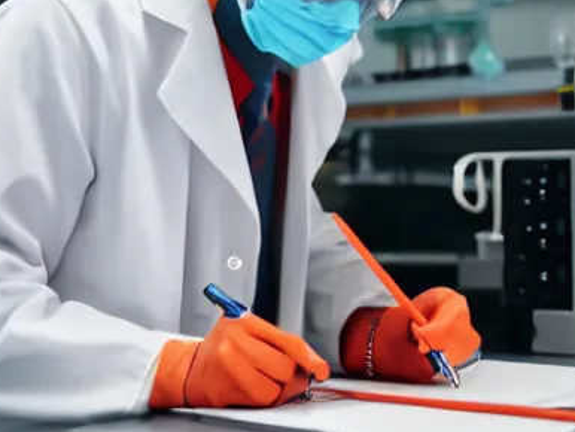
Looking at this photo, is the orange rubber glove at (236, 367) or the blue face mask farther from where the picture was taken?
The blue face mask
